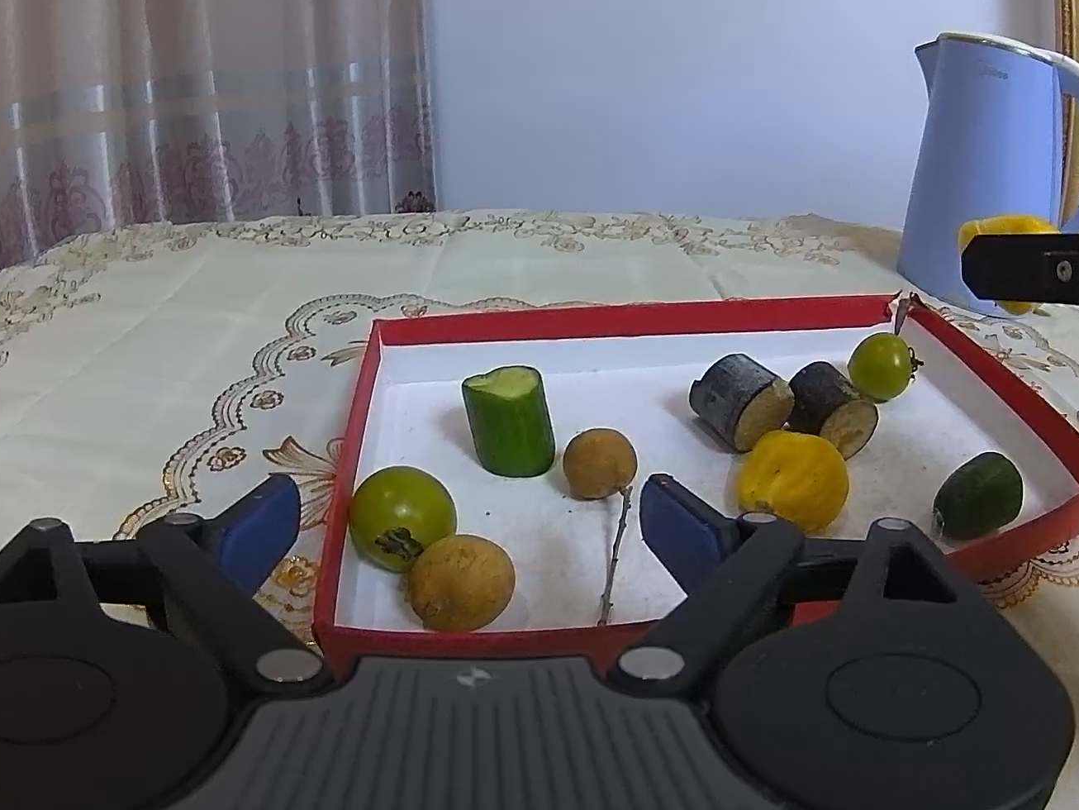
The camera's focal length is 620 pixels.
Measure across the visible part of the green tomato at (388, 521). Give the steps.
Real span ≈ 3.4 cm
Edges: (356, 547), (439, 482)
Apparent span = sqrt((439 - 356)^2 + (547 - 482)^2) = 105 px
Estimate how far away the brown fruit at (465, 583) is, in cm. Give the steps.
Real span ≈ 3.1 cm
Edges: (406, 583), (514, 583)
Apparent span = 514 - 406 = 108 px
Distance = focal length * real span / apparent span = 620 * 3.1 / 108 = 17.8 cm
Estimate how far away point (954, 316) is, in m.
0.38
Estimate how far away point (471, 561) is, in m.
0.17
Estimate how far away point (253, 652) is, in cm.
6.1
